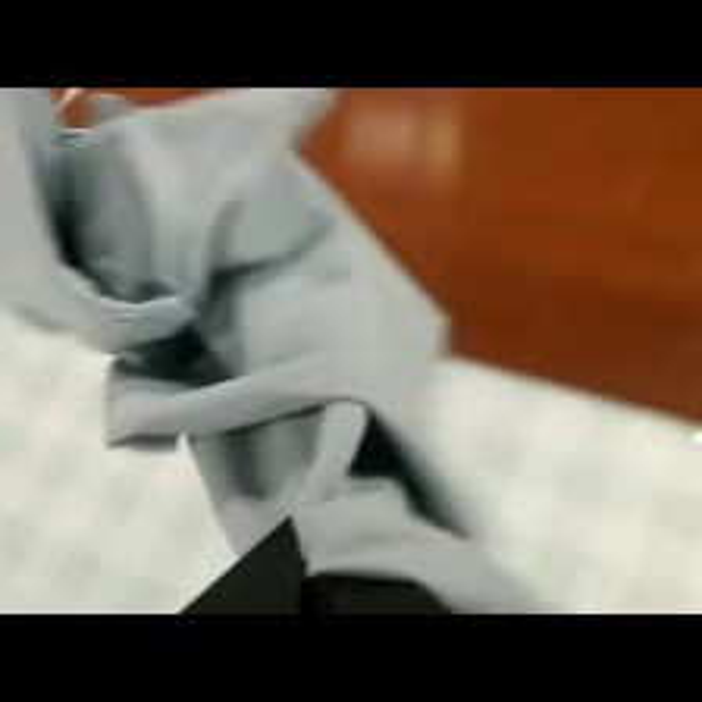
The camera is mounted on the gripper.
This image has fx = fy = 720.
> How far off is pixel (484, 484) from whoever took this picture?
roughly 63.7 centimeters
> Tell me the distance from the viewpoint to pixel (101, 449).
roughly 71.5 centimeters
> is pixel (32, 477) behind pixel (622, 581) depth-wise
yes
